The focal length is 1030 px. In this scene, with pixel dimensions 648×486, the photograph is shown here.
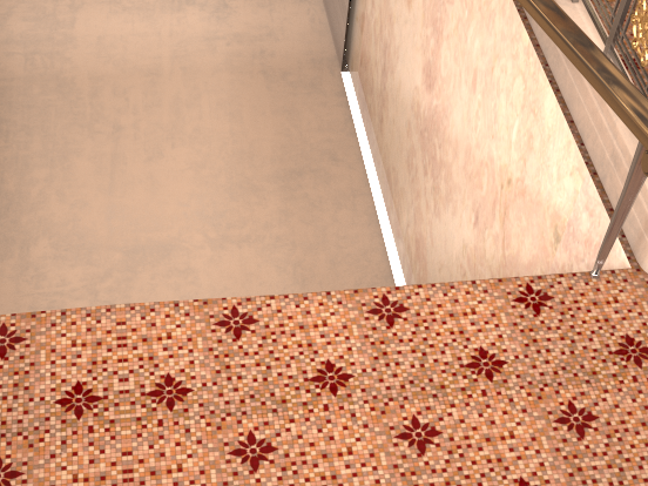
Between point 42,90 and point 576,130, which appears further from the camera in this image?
point 42,90

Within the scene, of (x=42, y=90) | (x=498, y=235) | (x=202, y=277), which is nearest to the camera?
(x=498, y=235)

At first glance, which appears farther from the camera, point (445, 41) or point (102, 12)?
point (102, 12)

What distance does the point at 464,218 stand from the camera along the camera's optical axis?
626 centimetres

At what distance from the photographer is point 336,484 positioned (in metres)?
3.35

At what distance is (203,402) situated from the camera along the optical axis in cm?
353

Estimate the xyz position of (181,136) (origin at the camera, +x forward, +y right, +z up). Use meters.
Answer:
(8.74, -1.20, 0.89)

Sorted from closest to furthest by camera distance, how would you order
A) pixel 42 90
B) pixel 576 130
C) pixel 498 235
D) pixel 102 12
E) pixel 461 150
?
pixel 576 130, pixel 498 235, pixel 461 150, pixel 42 90, pixel 102 12

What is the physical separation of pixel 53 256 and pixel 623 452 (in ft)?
17.3

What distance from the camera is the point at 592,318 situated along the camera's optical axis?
3.90m

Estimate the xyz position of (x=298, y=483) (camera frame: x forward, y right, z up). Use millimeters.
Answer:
(3346, -83, -785)

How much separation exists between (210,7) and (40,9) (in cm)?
158

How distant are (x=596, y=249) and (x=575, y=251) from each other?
0.23 metres

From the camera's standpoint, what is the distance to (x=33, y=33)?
9497 mm

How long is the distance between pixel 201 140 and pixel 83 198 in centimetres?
115

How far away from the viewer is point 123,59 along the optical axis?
9.35 meters

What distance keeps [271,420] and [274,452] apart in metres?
0.12

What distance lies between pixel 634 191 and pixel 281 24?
6.65 metres

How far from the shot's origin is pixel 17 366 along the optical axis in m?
3.56

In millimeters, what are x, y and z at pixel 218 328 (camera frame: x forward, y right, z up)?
(3741, -382, -310)

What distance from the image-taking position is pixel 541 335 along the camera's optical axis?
3.83 meters

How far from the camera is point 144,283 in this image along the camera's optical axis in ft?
25.1
